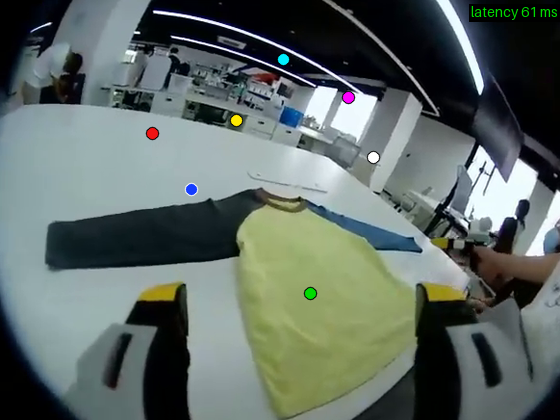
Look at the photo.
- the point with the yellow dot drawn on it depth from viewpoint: 8.5 feet.
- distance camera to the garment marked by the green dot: 0.9 feet.
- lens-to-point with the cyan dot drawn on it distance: 16.9 feet.
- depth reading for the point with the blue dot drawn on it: 1.3 feet.
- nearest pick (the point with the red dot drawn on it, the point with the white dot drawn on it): The point with the red dot drawn on it.
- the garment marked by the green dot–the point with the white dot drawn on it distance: 14.8 feet.
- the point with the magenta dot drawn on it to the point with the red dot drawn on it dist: 21.2 feet.
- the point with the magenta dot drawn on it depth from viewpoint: 18.0 feet.
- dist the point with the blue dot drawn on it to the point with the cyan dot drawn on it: 22.0 feet.
